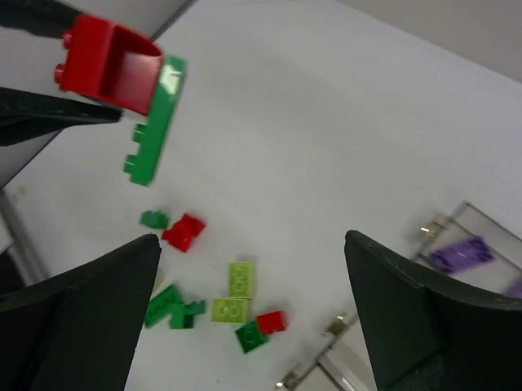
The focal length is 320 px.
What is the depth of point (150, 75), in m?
0.148
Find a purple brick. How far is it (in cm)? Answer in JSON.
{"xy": [466, 254], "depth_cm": 36.6}
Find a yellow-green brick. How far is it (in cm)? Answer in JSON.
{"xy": [240, 270], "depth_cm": 43.6}
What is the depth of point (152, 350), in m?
0.450
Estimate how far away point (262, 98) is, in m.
0.549
